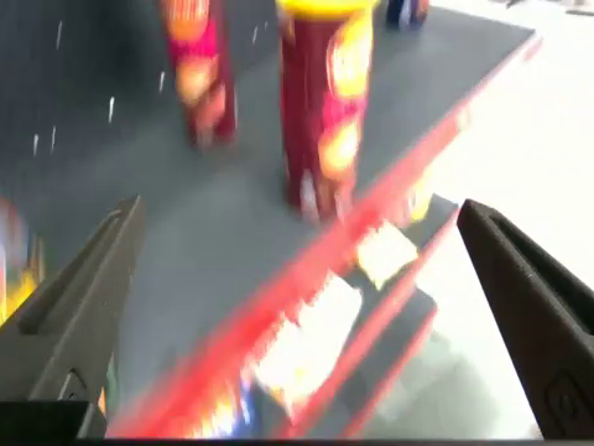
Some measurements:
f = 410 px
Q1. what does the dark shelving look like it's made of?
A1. it looks like it's made of painted metal.

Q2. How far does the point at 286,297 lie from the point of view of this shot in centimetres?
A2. 34.1

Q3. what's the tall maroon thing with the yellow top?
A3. it looks like a canister of some packaged product, maybe snacks.

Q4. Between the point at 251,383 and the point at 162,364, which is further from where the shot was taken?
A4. point at 251,383

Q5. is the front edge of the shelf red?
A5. yes, it's red

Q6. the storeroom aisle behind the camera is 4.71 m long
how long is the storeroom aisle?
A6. 4.71 m

